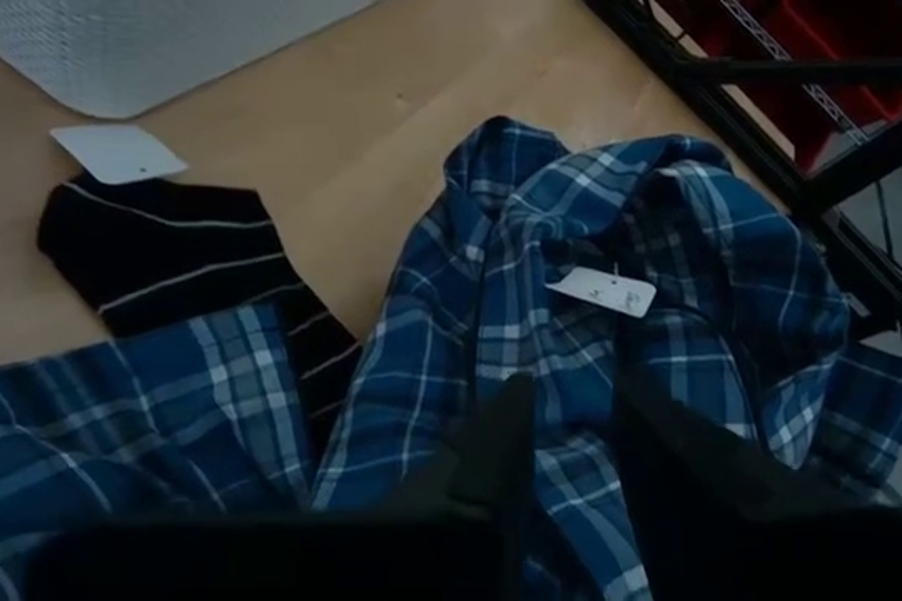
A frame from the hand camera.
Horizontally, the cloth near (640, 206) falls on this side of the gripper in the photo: right
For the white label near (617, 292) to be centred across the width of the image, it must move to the left.
